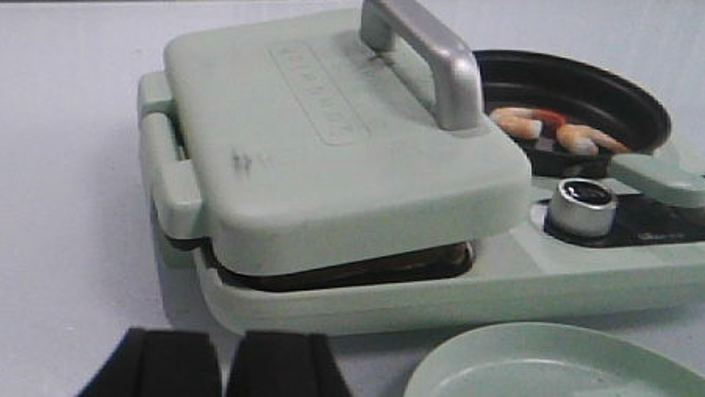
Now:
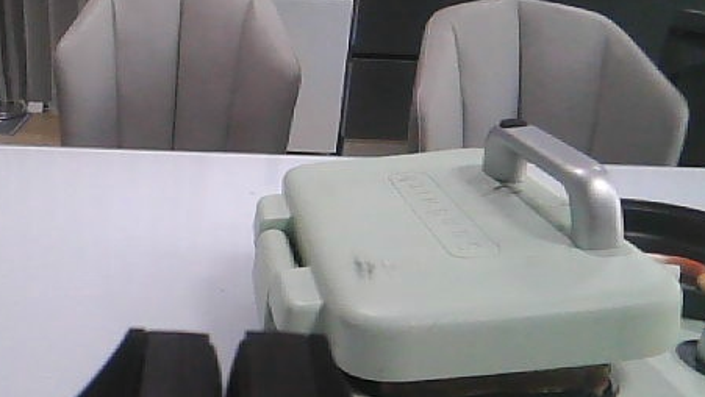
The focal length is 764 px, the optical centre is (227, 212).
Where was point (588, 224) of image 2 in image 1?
[451, 104]
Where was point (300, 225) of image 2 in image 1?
[182, 109]
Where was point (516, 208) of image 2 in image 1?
[388, 83]
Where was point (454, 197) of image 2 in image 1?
[331, 72]
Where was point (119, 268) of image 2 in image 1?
[4, 149]
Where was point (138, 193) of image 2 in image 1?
[17, 57]
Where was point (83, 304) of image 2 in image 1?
out of view
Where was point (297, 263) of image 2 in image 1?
[180, 151]
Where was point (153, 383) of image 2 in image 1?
on the gripper
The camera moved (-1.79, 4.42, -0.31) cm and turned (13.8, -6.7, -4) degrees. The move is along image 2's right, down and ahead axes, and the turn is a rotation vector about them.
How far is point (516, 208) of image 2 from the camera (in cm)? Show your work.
Same point in image 1: (388, 83)
Lens distortion: small
With the camera's turn undone = (388, 83) rotated by (-13.8, 6.7, 4) degrees = (485, 282)
Disparity in y = 282 - 208 = 74 px
Pixels from centre = 282 - 212 = 70 px
Depth = (focal length · move down - pixels from centre · move ahead) / disparity = (764 · 4.42 - 70 · (-0.31)) / 74 = (3376.88 - (-21.7)) / 74 = 3398.58 / 74 = 45.9 cm
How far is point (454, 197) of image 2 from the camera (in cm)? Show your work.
Same point in image 1: (331, 72)
Lens distortion: small
With the camera's turn undone = (331, 72) rotated by (-13.8, 6.7, 4) degrees = (425, 267)
Disparity in y = 267 - 197 = 70 px
Pixels from centre = 267 - 212 = 55 px
Depth = (focal length · move down - pixels from centre · move ahead) / disparity = (764 · 4.42 - 55 · (-0.31)) / 70 = (3376.88 - (-17.05)) / 70 = 3393.93 / 70 = 48.5 cm
